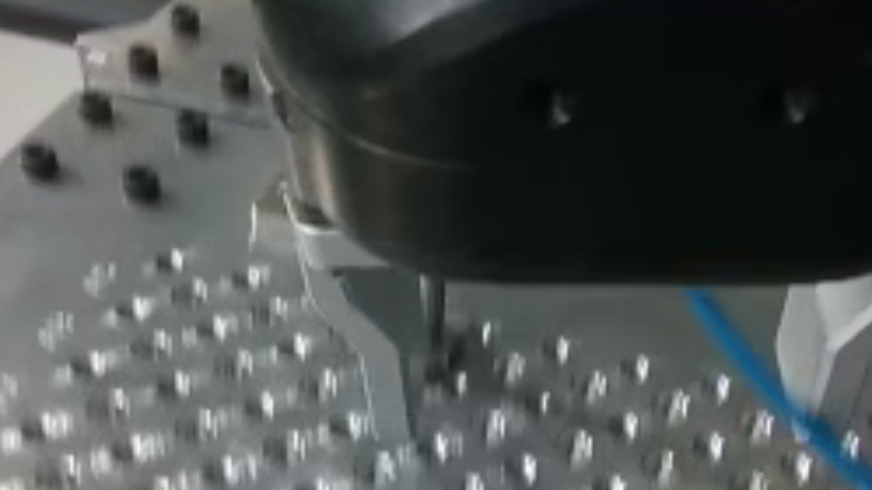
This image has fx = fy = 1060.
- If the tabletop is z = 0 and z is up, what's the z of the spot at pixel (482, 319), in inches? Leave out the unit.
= 0.0
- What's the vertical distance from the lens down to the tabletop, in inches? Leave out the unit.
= 7.1
